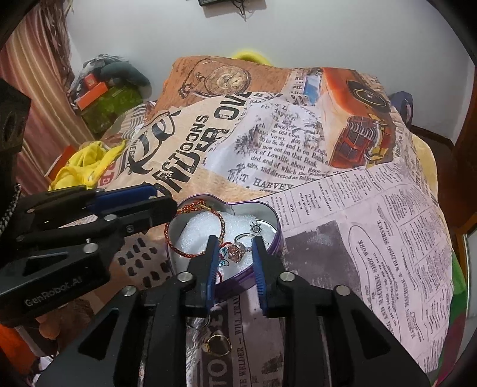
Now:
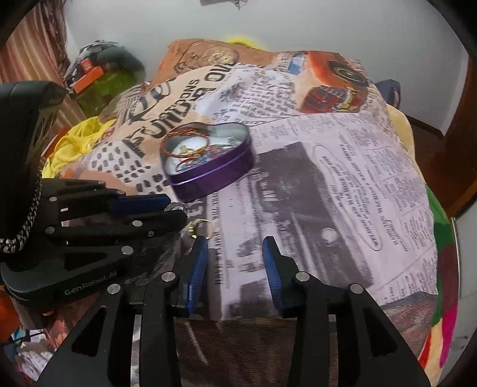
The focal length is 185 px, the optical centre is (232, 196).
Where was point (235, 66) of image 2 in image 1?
[250, 98]
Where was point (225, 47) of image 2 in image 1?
[234, 66]
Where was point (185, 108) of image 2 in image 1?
[192, 160]
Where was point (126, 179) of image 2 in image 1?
[130, 270]
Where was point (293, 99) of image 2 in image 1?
[322, 148]
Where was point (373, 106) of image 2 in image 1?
[403, 146]
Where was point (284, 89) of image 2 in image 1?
[312, 135]
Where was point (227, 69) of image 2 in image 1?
[241, 101]
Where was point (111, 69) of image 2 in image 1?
[115, 85]
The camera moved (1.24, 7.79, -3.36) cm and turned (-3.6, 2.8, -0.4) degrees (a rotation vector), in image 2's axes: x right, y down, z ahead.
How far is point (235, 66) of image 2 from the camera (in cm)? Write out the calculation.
Match in image 1: (250, 98)
Lens distortion: too large to triangulate
Depth by eye ≈ 29.5 cm
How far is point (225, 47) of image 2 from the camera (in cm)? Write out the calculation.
Match in image 1: (234, 66)
Lens distortion: too large to triangulate
Depth by eye ≈ 45.7 cm
